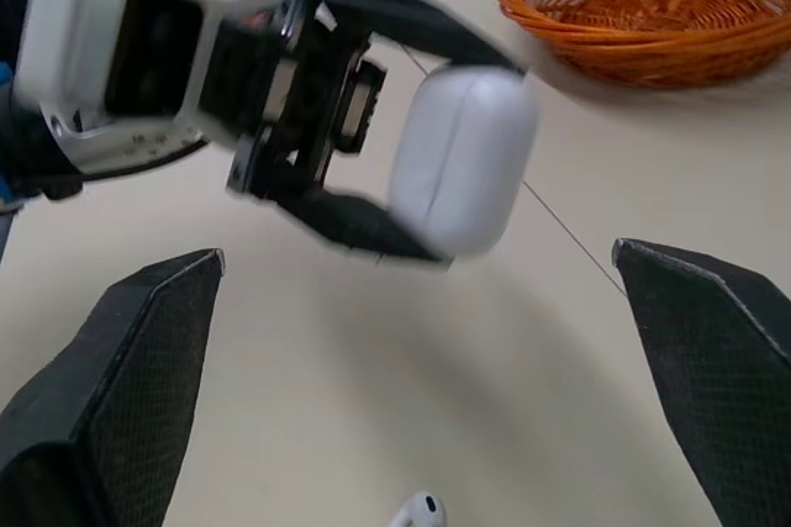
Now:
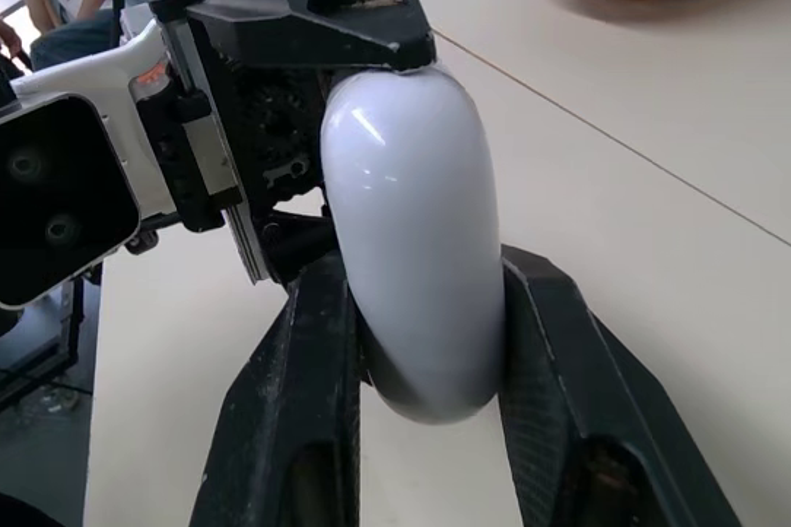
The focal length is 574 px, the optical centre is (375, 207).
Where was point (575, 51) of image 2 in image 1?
hidden
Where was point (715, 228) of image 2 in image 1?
[598, 295]
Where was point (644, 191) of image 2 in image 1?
[549, 249]
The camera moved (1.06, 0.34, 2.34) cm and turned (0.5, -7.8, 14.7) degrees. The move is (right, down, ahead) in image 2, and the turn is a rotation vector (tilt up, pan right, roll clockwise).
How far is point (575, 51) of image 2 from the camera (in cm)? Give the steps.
Same point in image 1: hidden, so can't triangulate
Estimated depth ≈ 42.2 cm
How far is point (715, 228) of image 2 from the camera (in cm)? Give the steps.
Same point in image 1: (598, 295)
Lens distortion: small
Without the rotation = (598, 295) rotated by (-0.5, 7.8, -14.7) degrees = (710, 232)
Shift in x = 710 − 715 = -5 px, too small to triangulate
Estimated depth ≈ 27.7 cm
